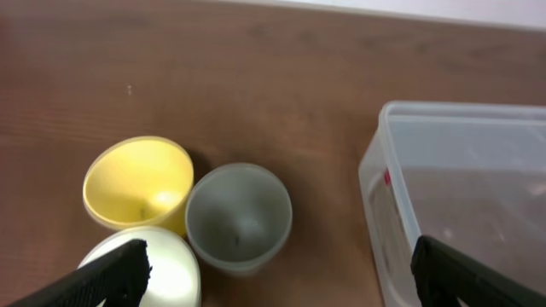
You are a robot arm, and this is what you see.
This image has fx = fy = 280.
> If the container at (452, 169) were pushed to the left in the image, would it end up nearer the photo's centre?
Yes.
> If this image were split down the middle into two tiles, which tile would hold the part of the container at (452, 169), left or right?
Right.
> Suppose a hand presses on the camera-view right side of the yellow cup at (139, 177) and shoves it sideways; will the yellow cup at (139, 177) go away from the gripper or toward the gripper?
Away from the gripper.
